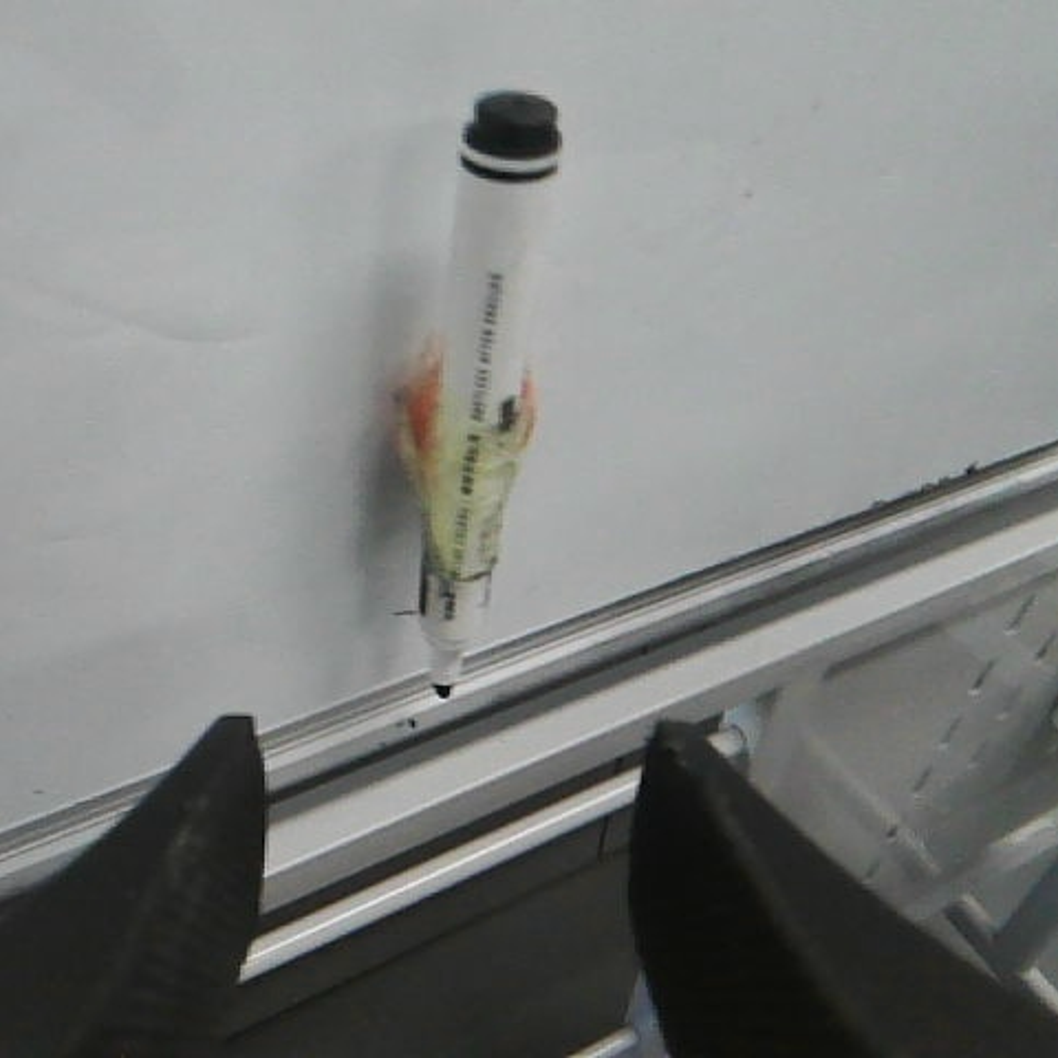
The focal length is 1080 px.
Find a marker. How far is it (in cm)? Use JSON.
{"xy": [468, 397], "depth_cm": 18.7}
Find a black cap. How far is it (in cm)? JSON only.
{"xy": [512, 126], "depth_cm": 16.0}
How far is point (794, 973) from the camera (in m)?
0.076
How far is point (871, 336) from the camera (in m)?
0.269
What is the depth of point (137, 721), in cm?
23.4
